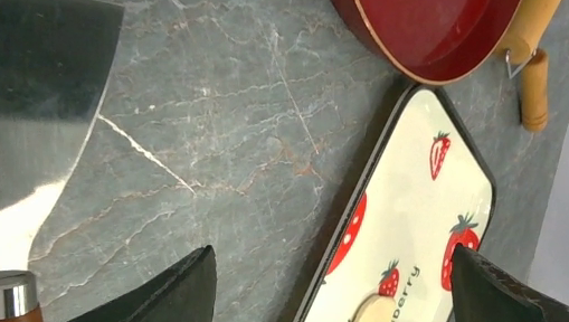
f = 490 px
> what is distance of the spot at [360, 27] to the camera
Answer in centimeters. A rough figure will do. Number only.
27
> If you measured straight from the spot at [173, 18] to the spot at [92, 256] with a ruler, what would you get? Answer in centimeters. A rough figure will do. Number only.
11
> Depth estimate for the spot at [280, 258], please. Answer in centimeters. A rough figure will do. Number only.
30
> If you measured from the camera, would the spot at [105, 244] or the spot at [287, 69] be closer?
spot at [105, 244]
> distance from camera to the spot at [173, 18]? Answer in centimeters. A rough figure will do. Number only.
21
